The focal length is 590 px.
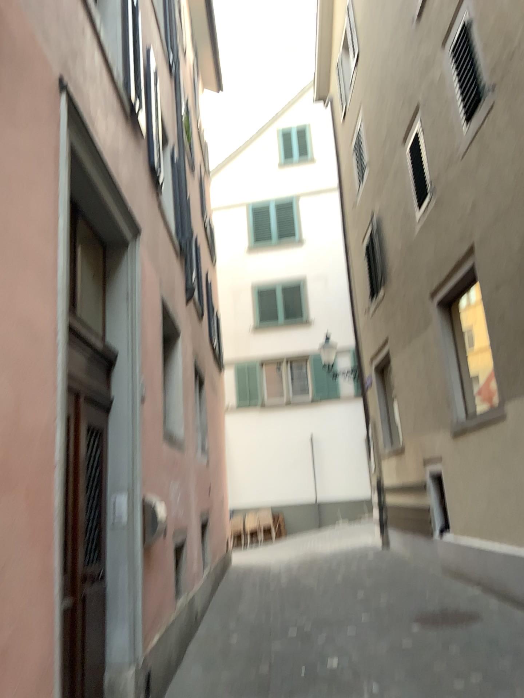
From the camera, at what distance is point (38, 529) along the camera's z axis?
2209mm

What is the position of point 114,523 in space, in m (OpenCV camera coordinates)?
(-0.93, 1.10, 3.66)

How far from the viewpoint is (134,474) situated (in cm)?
392

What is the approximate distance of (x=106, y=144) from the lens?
3.71 meters

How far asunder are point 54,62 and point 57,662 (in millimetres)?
2673

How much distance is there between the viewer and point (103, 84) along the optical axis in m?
3.82

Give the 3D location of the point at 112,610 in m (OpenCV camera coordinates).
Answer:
(-0.90, 1.57, 3.48)

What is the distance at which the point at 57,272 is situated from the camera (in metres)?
2.62

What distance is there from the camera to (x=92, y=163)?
345 centimetres

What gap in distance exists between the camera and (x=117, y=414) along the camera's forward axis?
393 cm

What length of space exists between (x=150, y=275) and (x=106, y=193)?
4.09ft

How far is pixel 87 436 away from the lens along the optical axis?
3543mm

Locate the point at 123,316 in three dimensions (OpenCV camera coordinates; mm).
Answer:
(-1023, -225, 4273)

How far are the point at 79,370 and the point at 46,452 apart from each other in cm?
105

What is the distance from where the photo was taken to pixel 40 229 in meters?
2.49
